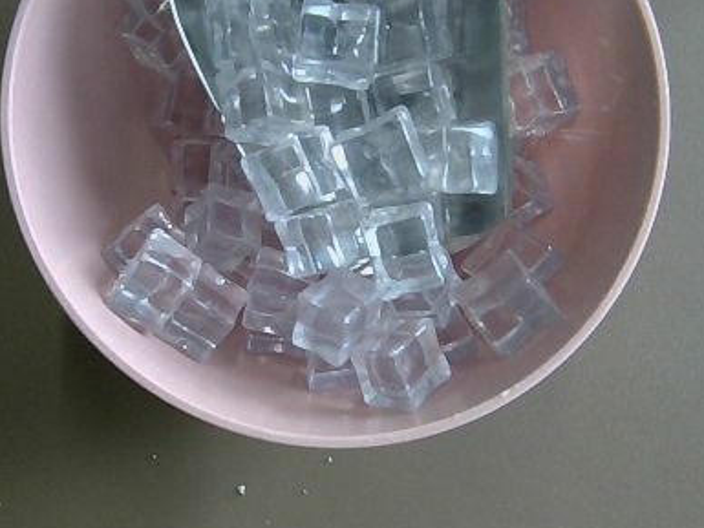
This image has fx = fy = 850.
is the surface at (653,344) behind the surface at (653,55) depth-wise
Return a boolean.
true
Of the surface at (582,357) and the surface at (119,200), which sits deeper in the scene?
surface at (582,357)
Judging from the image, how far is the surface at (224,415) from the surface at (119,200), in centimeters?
10.3
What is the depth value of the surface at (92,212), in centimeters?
28.8
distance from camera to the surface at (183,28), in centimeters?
25.9
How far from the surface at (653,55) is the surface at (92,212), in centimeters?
18.8
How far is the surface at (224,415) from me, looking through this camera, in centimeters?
24.7
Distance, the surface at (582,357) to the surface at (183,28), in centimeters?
20.8
